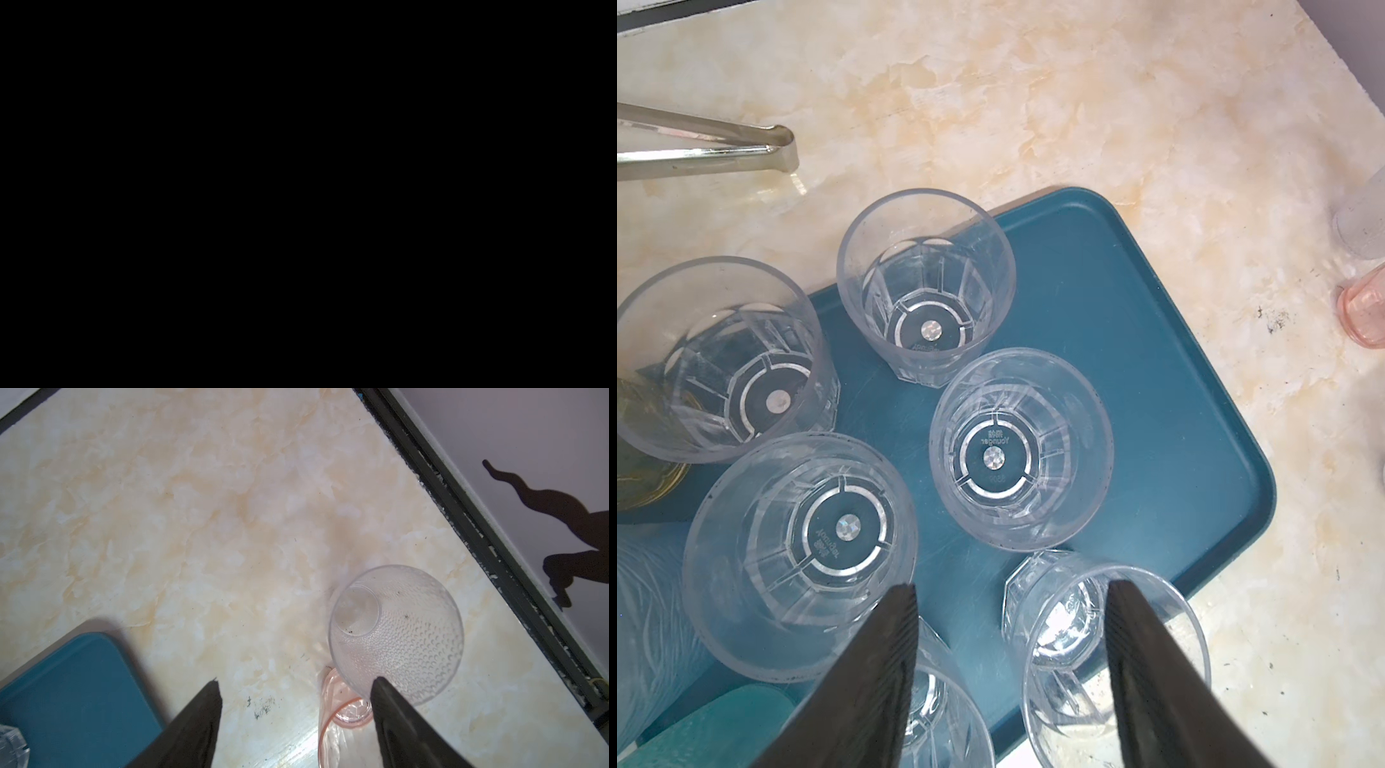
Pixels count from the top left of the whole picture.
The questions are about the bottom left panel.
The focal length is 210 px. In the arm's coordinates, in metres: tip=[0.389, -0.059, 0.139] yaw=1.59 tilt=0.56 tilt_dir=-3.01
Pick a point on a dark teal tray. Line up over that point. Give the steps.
Dark teal tray: at (76, 691)
Where the gripper would land: (301, 632)
Offset right in the picture: about -0.234 m
Offset up in the picture: about -0.057 m
Picture right, in the arm's axes = (cos(yaw), sin(yaw)) = (cos(1.59), sin(1.59)) = (-0.019, 1.000)
Picture up, in the arm's axes = (-sin(yaw), cos(yaw)) = (-1.000, -0.019)
Move = offset right * picture right + offset up * picture up = -0.234 * (-0.019, 1.000) + (-0.057) * (-1.000, -0.019) = (0.061, -0.233) m
New position = tip + move = (0.389, -0.059) + (0.061, -0.233) = (0.450, -0.292) m
Distance to move = sqrt(0.061^2 + (-0.233)^2) = 0.241 m
Already lined up (within 0.02 m)? 0.241 >= 0.02, so no
